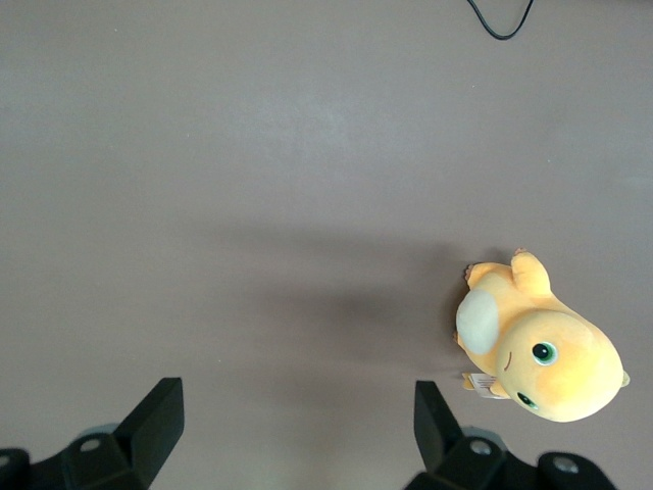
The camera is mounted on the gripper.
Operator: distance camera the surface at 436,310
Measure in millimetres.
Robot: 605 millimetres
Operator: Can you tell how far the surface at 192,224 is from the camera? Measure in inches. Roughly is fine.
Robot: 23 inches
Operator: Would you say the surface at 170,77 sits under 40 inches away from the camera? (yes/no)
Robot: yes
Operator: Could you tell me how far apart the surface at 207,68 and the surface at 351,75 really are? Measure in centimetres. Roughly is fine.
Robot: 19 centimetres
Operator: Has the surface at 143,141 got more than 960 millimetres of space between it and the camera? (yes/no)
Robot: no
